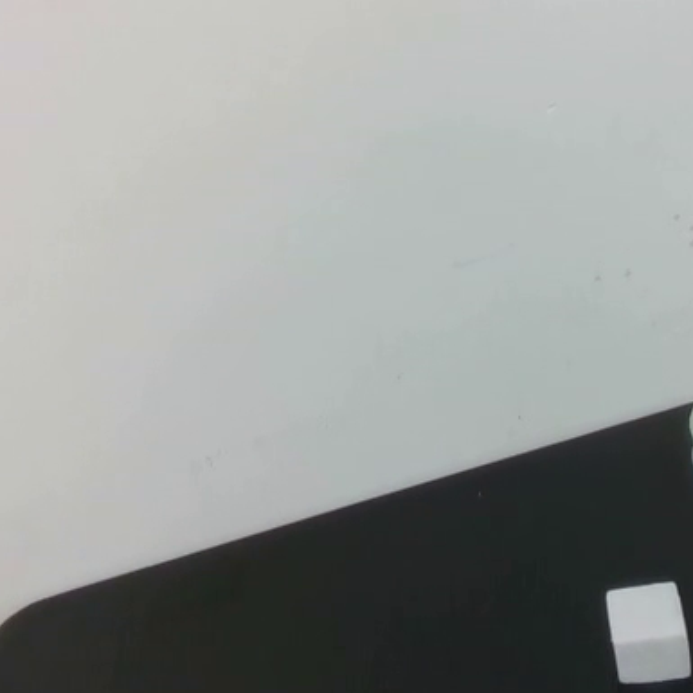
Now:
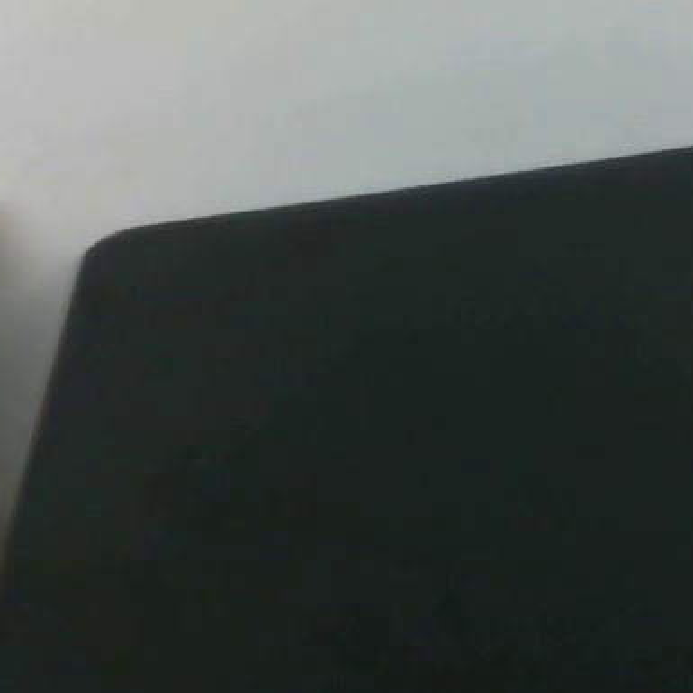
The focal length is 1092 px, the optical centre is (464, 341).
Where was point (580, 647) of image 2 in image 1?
out of view
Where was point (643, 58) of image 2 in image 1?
[514, 371]
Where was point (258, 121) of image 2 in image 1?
[159, 482]
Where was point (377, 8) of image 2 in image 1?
[262, 367]
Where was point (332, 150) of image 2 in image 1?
[233, 495]
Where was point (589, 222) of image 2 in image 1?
[487, 534]
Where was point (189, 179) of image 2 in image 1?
[96, 544]
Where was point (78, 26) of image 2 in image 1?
out of view
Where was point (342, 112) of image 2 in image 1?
[240, 460]
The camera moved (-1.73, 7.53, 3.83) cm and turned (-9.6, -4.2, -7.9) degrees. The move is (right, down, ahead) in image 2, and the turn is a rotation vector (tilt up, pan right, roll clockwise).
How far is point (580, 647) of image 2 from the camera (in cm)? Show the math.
Same point in image 1: out of view, so can't triangulate
Depth ~ 37.4 cm
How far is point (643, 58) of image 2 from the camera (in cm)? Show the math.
Same point in image 1: (514, 371)
Lens distortion: small
Corrected for the turn = (514, 371) rotated by (9.6, 4.2, 7.9) degrees = (603, 199)
Disparity in y = 199 - 58 = 141 px
Pixels from centre = 199 - 341 = -142 px
Depth = (focal length * move down - pixels from centre * move ahead) / disparity = (1092 * 7.53 - (-142) * 3.83) / 141 = (8222.76 - (-543.86)) / 141 = 8766.62 / 141 = 62.2 cm
